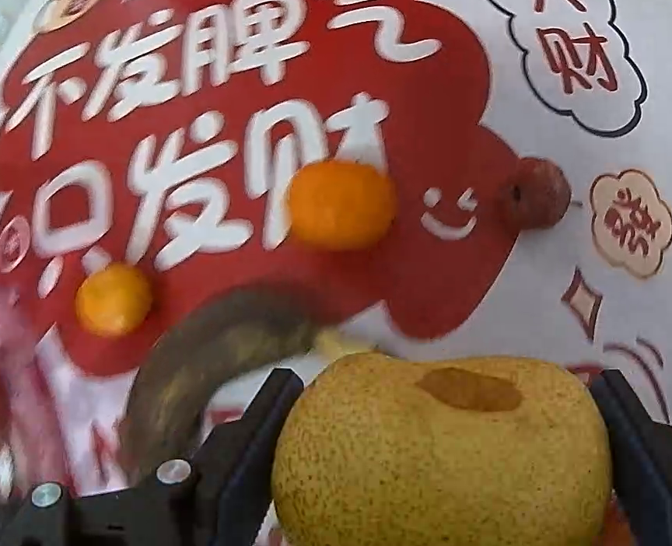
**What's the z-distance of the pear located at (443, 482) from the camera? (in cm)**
7.4 centimetres.

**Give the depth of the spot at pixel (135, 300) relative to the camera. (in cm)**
20.7 centimetres.

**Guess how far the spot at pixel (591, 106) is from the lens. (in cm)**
21.9 centimetres.

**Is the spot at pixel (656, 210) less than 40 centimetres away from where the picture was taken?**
Yes.

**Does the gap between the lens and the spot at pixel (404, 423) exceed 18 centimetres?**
No.

